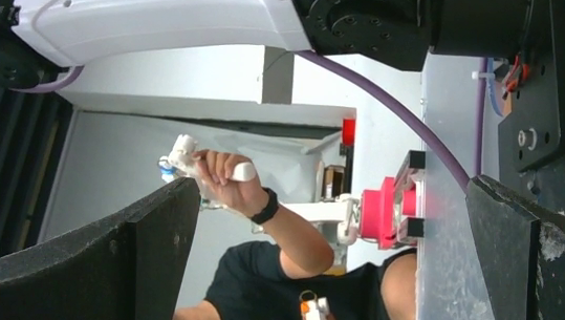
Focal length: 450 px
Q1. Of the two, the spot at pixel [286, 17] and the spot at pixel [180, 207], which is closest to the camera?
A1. The spot at pixel [180, 207] is nearer the lens.

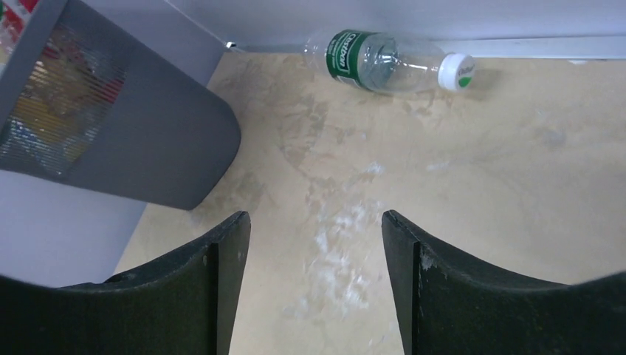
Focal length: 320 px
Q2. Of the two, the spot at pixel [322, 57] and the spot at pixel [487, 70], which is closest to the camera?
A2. The spot at pixel [487, 70] is nearer the lens.

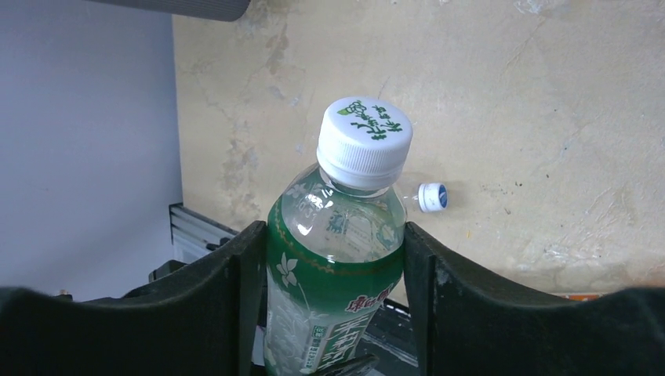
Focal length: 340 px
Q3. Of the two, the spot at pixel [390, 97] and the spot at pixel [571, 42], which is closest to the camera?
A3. The spot at pixel [571, 42] is nearer the lens.

